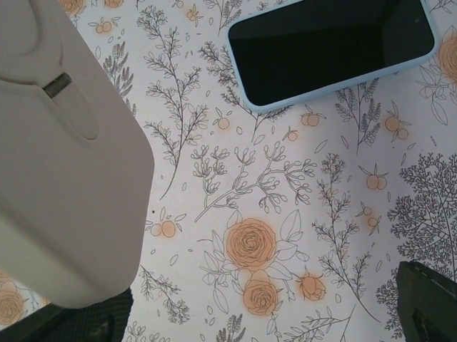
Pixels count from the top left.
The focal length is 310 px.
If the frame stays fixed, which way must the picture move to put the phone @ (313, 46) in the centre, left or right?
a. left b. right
a.
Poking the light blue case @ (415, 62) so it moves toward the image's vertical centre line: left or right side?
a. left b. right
b.
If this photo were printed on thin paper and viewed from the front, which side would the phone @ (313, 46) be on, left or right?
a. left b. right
b.
